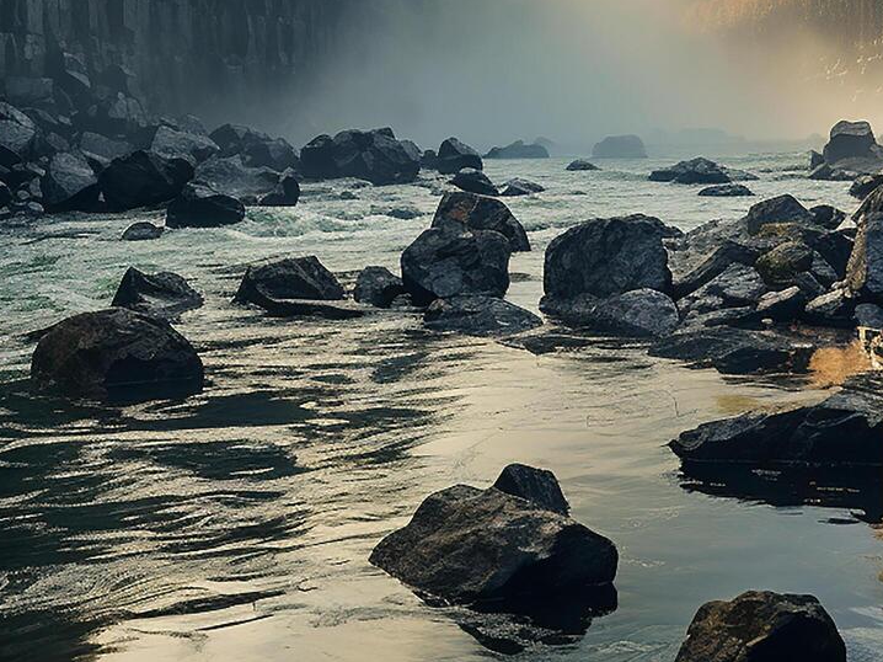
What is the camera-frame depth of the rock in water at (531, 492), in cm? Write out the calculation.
Edges: (495, 478), (570, 509)
Actual size across the view ≈ 37.4 cm
Apparent size = sqrt((570 - 495)^2 + (509 - 478)^2) = 81 px
Focal length ≈ 1340 px
Depth = focal length * actual size / apparent size = 1340 * 37.4 / 81 = 618.7 cm
